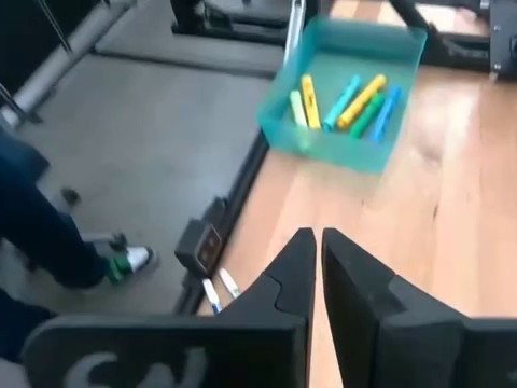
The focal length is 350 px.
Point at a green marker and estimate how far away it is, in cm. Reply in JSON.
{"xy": [374, 106], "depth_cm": 53.0}
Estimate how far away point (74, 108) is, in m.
1.926
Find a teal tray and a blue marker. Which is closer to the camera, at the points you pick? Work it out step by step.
Teal tray: at (345, 47), depth ≈ 61.9 cm
Blue marker: at (354, 84), depth ≈ 56.1 cm
Comparison: 56.1 < 61.9
Closer: blue marker
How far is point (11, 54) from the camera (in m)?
1.938
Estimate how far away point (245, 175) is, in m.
0.492
